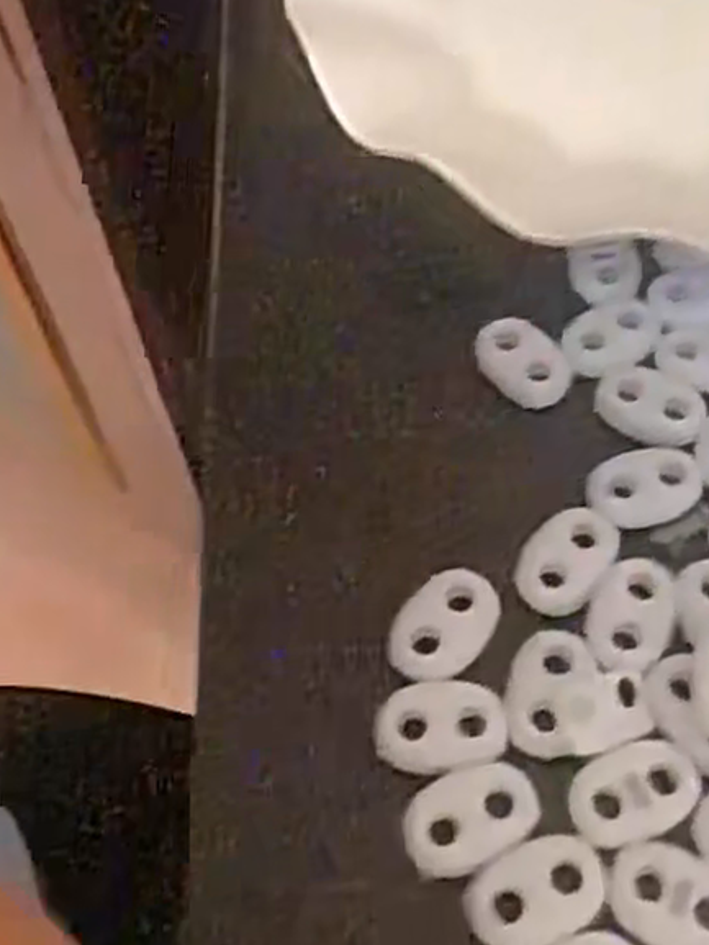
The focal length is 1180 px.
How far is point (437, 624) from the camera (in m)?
0.21
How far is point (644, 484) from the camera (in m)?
0.23
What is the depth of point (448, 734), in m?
0.20
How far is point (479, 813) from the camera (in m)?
0.19
